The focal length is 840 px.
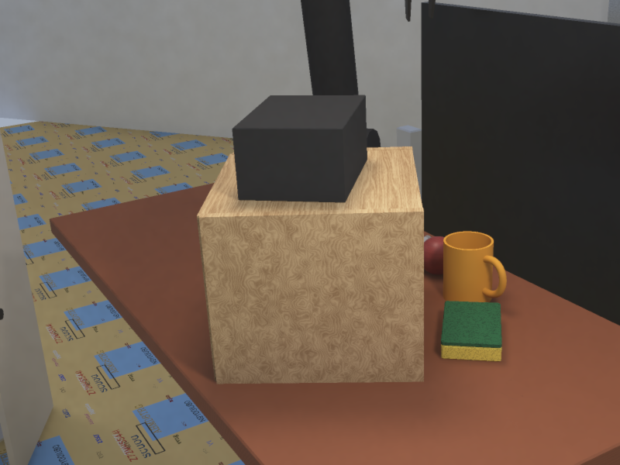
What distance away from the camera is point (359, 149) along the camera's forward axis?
1017mm

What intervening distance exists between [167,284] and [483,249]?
0.472 meters

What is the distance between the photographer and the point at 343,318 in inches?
37.19

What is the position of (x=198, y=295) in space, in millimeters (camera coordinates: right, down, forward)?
(-162, 92, 1214)

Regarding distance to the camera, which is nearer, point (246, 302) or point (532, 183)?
point (246, 302)

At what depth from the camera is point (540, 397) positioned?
36.44 inches

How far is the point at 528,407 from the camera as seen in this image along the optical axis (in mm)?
910

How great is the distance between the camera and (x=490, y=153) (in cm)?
175.3

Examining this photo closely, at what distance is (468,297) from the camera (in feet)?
3.711

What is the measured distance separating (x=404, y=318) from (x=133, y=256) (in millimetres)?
583

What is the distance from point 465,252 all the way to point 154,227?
2.008 feet

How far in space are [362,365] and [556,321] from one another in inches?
11.42

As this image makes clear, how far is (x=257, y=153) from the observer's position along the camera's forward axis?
93.1 cm

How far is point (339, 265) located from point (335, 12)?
458 mm

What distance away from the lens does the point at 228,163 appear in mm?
1097

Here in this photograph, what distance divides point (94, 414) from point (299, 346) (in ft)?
4.519

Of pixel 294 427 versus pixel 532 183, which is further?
pixel 532 183

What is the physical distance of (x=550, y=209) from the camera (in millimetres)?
1637

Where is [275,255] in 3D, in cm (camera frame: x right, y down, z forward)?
(-3.8, 2.5, 92.1)

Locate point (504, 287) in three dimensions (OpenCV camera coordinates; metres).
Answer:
(0.255, 0.072, 1.097)
